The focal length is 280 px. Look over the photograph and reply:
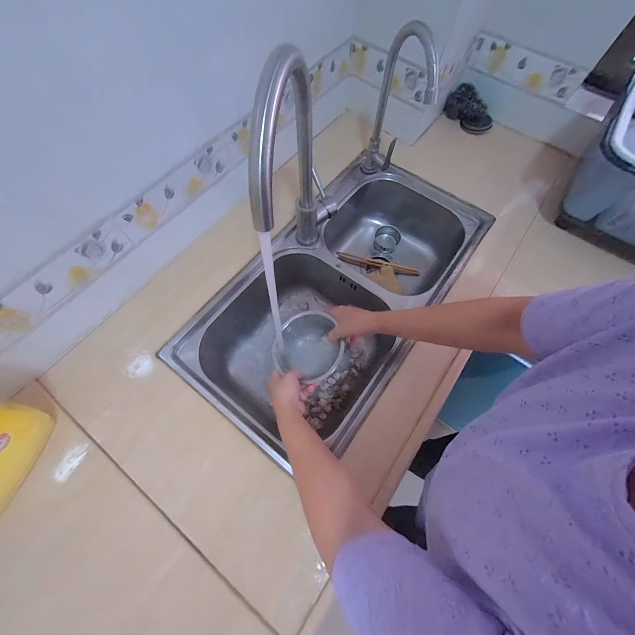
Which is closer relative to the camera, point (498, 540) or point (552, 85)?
point (498, 540)

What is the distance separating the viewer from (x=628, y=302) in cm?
23.6

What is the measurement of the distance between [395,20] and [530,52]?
1.130 ft

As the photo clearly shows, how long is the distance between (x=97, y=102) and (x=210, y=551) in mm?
1158

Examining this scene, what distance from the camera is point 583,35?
59.1 centimetres

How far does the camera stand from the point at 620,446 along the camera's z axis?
0.177 metres

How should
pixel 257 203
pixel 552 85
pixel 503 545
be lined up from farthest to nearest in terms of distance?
pixel 552 85 > pixel 257 203 > pixel 503 545

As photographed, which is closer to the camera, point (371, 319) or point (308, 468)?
point (308, 468)

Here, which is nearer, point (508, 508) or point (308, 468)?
point (508, 508)

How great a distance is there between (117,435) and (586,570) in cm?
57.5

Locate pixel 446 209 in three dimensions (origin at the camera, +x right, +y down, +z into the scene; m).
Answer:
(0.320, -0.268, 0.688)

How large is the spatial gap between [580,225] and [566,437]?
0.589 meters

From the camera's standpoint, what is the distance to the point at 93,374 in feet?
1.640

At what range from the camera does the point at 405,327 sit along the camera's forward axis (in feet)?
1.493

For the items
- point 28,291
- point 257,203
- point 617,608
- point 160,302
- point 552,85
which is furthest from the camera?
point 552,85

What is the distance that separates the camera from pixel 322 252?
0.618 meters

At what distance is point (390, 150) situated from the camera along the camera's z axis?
2.036ft

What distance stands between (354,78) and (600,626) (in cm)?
94.1

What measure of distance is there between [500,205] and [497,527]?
89.1 cm

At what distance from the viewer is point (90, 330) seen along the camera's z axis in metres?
0.520

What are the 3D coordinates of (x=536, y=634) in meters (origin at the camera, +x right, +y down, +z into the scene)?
(0.111, 0.160, 0.140)

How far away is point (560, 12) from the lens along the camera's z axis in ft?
1.751

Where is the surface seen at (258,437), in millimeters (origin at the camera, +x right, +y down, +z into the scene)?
(-99, 200, 464)
